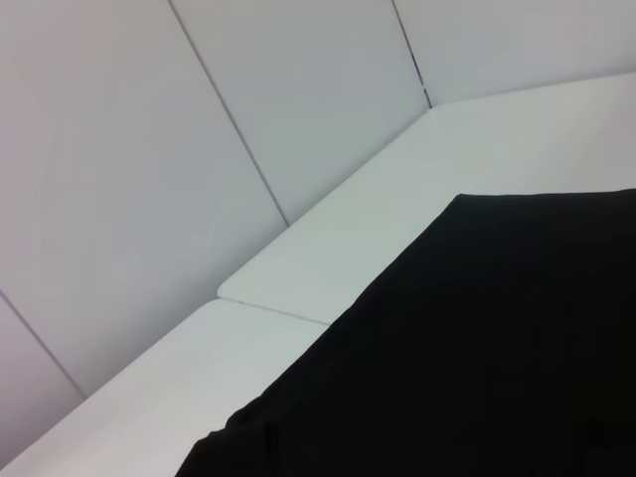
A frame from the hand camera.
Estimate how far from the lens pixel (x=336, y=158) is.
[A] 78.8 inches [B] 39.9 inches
[B] 39.9 inches
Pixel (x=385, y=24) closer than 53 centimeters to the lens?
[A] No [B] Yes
[A] No
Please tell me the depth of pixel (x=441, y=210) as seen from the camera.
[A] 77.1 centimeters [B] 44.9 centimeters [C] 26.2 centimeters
[A] 77.1 centimeters
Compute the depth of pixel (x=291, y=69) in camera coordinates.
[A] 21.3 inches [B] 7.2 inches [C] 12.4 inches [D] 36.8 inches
[D] 36.8 inches
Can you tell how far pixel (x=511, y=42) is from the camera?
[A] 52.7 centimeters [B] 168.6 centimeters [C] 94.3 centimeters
[C] 94.3 centimeters
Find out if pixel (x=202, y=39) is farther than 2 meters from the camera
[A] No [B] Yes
[A] No
